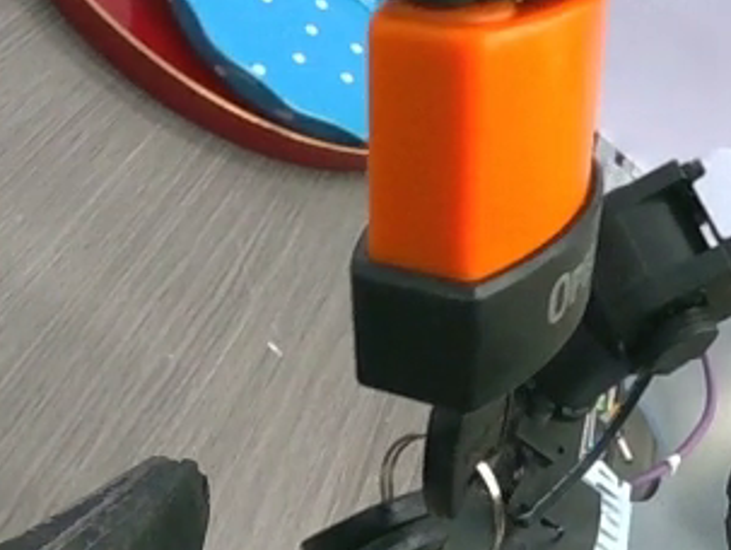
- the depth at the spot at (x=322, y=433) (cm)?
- The depth is 44 centimeters.
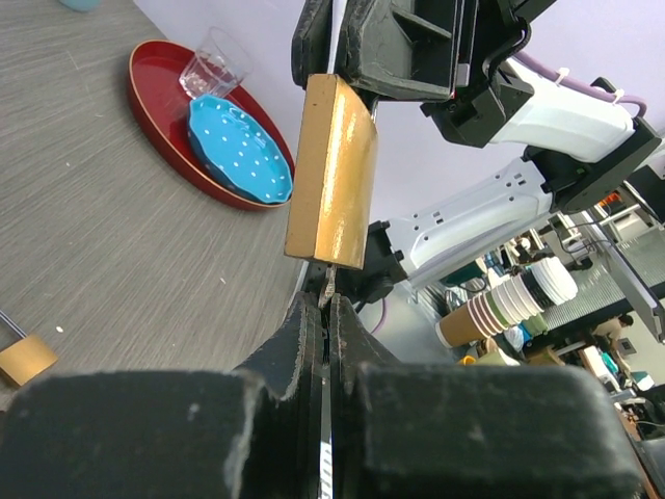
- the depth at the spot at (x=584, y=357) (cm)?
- The depth is 276 centimeters.
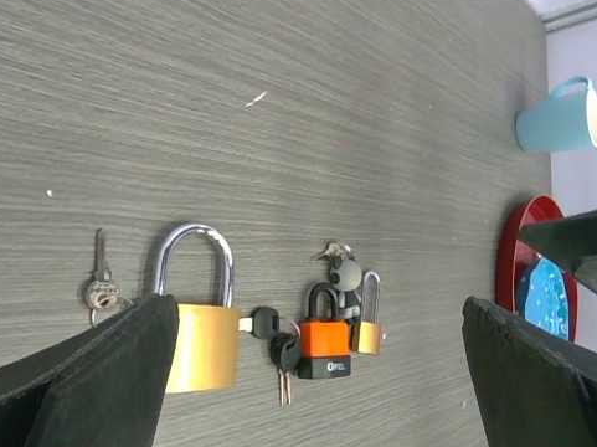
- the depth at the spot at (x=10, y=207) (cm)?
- The depth is 24 centimeters.
